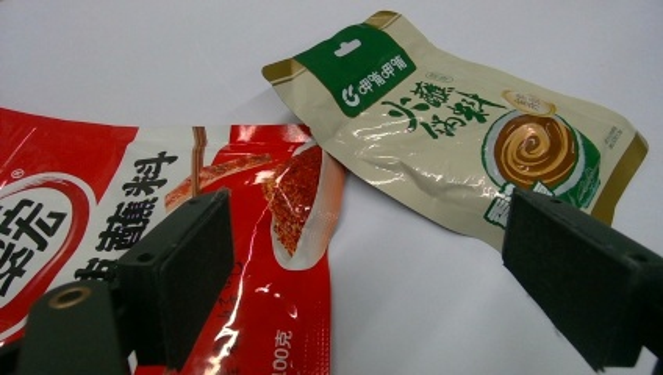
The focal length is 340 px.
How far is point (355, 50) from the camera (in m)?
0.206
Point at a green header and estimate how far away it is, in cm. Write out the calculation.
Location: (357, 71)
Opposite edges: (335, 36), (382, 96)
Size in pixels = √((382 - 335)² + (96 - 36)²) = 76 px
Real size ≈ 4.7 cm
Depth = focal length · real size / size in pixels = 340 · 4.7 / 76 = 21.0 cm
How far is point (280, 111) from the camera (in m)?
0.205
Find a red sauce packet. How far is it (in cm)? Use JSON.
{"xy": [118, 194], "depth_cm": 16.6}
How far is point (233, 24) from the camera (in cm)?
26.1
